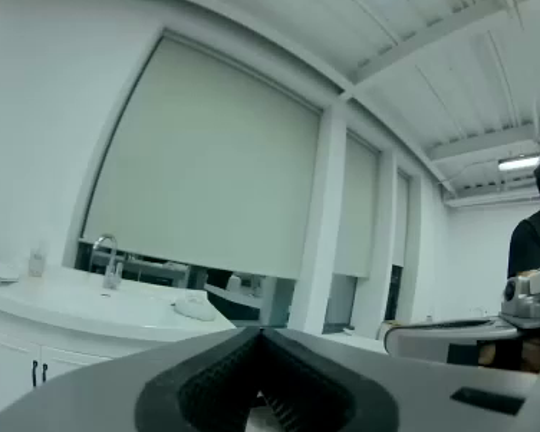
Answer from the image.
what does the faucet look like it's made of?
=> shiny metal
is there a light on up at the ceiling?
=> yes, on the right
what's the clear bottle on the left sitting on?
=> the white counter
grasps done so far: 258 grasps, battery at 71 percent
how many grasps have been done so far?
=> 258 grasps have been done so far.
Are the camera and the white vanity cabinet at pixel [68, 330] less than 23 centimeters apart? (Y/N)
=> N.
